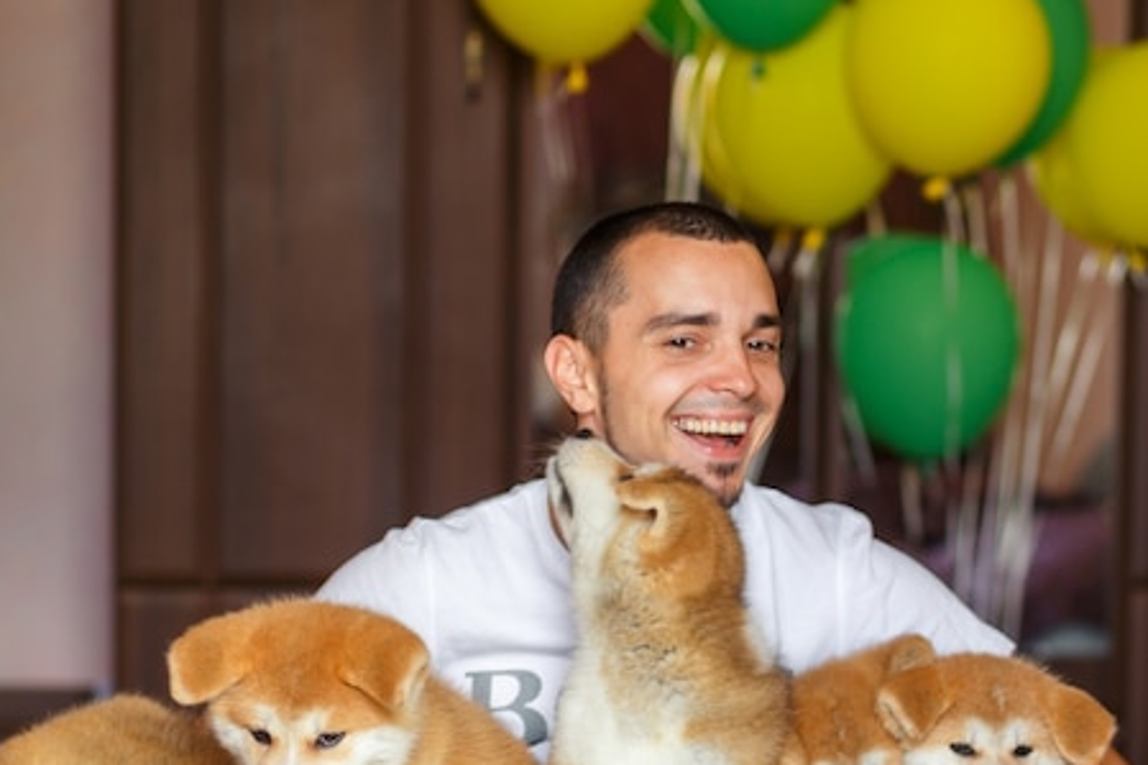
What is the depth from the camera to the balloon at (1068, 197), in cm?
400.8
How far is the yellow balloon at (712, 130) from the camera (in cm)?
379.3
